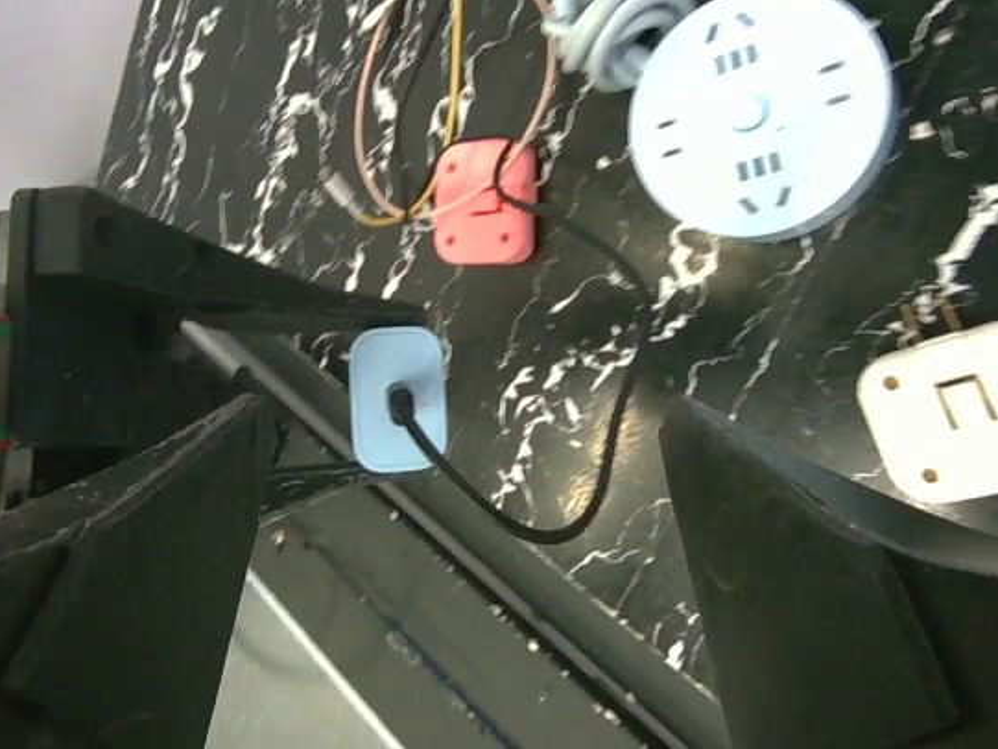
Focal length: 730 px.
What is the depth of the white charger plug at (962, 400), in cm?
25.8
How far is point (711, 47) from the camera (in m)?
0.297
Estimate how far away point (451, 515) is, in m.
0.423
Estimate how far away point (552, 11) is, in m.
0.375
